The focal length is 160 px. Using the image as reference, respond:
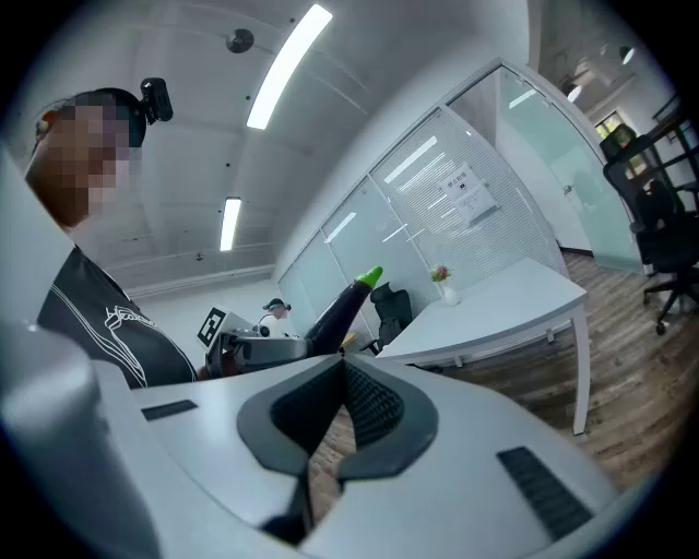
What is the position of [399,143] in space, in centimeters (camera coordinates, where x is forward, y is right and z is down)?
(151.7, 56.5, -148.0)

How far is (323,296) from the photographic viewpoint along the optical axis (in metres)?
2.865

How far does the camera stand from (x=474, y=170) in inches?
44.49

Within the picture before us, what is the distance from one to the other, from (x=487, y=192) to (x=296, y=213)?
2963 millimetres

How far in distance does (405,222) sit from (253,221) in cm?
325.1

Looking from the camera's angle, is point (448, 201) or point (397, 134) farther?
point (397, 134)

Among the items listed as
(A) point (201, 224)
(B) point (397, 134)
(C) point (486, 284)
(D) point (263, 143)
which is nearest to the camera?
(C) point (486, 284)

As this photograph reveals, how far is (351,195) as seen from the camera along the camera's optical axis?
211.8 cm

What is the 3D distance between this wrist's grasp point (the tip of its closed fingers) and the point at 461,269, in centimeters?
169.0

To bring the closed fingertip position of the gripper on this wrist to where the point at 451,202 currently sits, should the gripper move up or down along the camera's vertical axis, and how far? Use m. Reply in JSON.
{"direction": "up", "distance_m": 0.742}

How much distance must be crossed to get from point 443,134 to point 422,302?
1.781 metres

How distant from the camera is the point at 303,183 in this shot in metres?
2.745

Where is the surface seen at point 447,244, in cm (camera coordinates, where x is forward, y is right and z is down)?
(145.4, 95.7, -30.9)

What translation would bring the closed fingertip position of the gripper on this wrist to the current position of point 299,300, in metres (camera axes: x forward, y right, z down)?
(3.366, -1.048, 0.489)

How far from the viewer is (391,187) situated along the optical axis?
172.0cm

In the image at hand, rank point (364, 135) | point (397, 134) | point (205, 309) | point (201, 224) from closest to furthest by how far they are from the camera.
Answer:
point (397, 134)
point (364, 135)
point (201, 224)
point (205, 309)

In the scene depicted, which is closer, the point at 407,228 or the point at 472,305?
the point at 472,305

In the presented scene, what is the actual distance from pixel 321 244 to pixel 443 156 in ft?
6.778

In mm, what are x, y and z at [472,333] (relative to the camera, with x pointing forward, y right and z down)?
(582, 522, 244)

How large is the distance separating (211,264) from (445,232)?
4638mm

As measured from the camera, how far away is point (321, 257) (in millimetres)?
2728

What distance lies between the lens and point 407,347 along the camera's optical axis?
818mm

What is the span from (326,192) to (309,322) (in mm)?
2517

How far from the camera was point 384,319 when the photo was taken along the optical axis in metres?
1.809

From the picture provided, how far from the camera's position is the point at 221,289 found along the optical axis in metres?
3.296

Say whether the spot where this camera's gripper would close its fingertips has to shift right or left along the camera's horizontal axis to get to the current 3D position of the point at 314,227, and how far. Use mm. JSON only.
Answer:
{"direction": "left", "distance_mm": 580}

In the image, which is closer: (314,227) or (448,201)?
(448,201)
